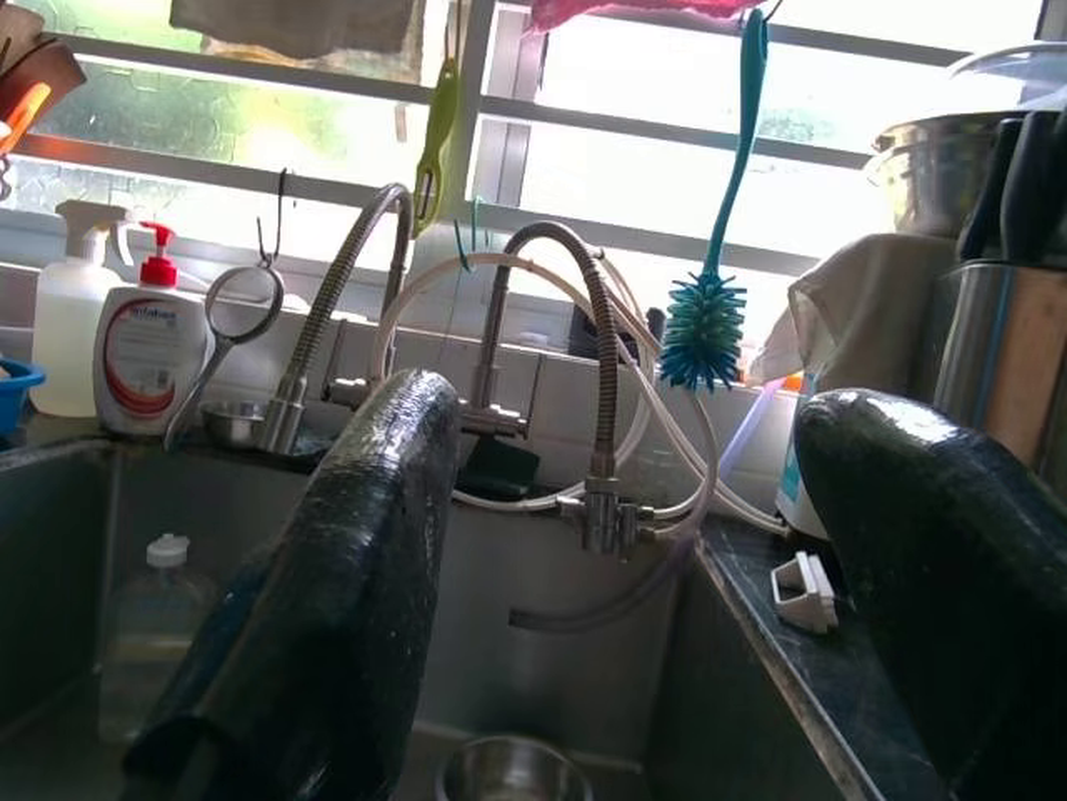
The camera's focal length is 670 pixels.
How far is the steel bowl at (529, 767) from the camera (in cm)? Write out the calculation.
Real span ≈ 10.8 cm
Edge pixels: (442, 767), (577, 767)
Apparent span = 577 − 442 = 135 px
Depth = focal length × real span / apparent span = 670 × 10.8 / 135 = 53.6 cm
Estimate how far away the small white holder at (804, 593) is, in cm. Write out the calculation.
Real span ≈ 3.7 cm
Edge pixels: (773, 598), (831, 589)
Apparent span = √((831 − 773)² + (598 − 589)²) = 59 px
Depth = focal length × real span / apparent span = 670 × 3.7 / 59 = 42.0 cm
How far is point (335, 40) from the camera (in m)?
0.626
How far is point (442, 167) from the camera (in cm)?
62.1
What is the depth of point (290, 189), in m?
0.655
